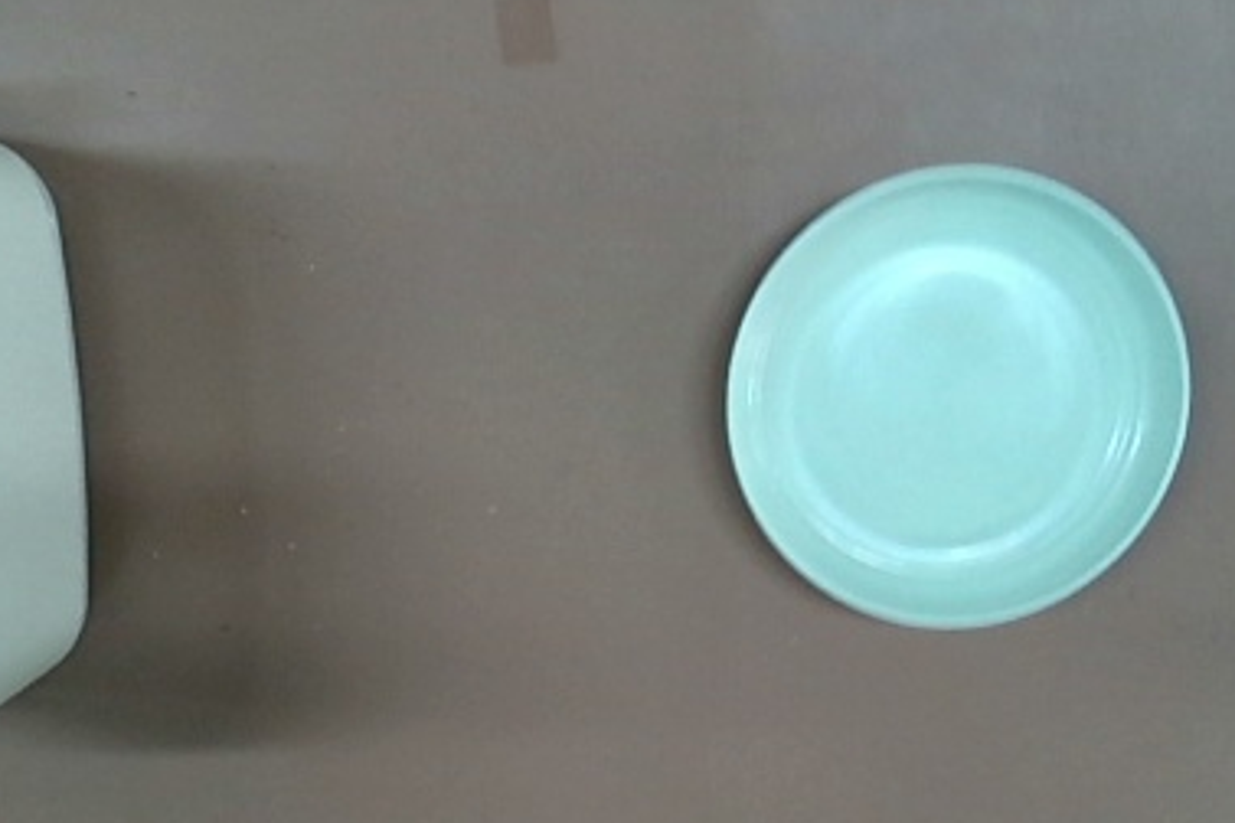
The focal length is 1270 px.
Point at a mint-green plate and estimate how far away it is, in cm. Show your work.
Location: (958, 364)
Edge pixels: (730, 396), (1187, 396)
Size in the image = 1187 - 730 = 457 px
Physical size: about 19.8 cm
Distance = focal length * physical size / size in the image = 1270 * 19.8 / 457 = 55.0 cm
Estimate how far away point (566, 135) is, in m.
0.554
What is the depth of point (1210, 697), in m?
0.584
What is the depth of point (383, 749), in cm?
60.1
